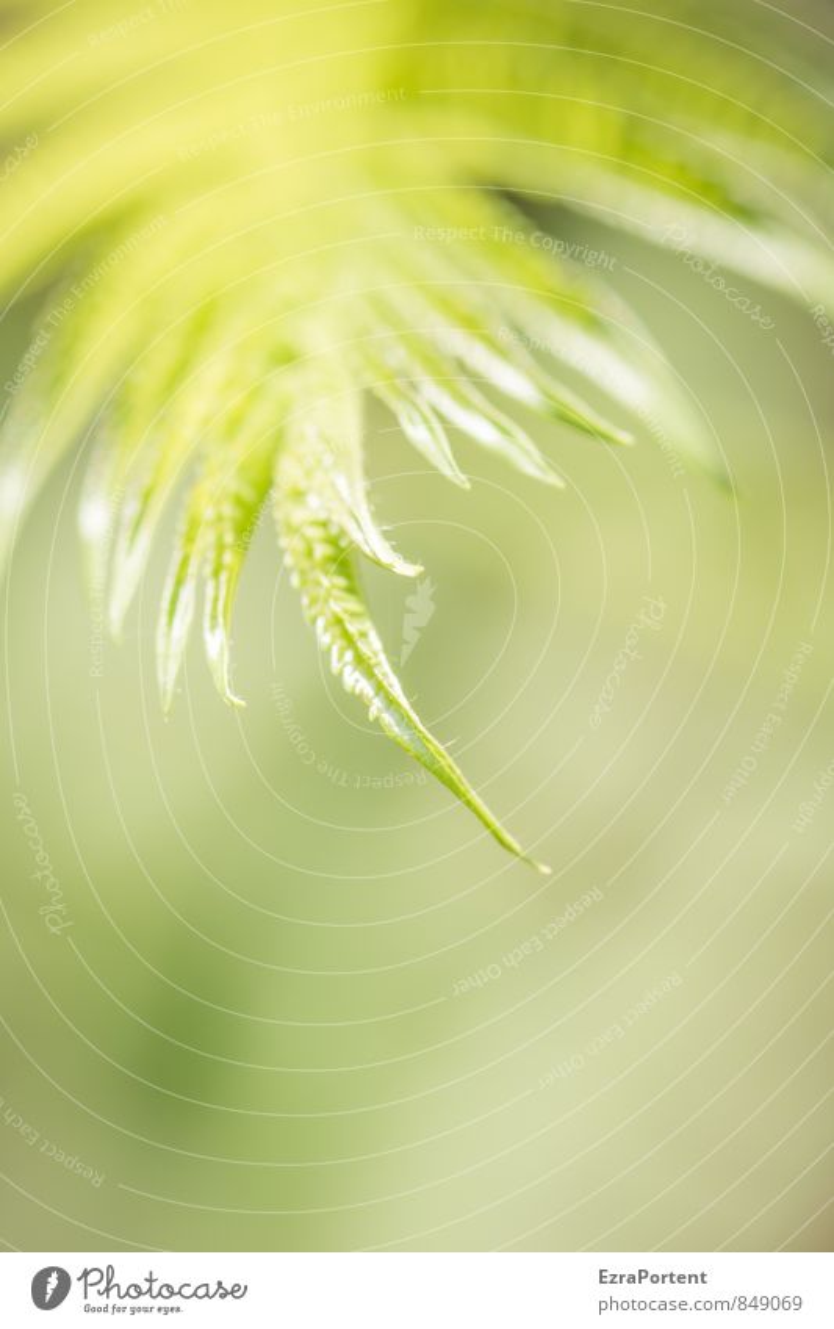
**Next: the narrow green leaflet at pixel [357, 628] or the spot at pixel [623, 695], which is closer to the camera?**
the narrow green leaflet at pixel [357, 628]

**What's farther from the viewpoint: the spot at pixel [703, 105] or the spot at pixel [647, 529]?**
the spot at pixel [647, 529]

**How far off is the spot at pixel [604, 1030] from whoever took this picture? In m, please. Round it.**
0.16 m

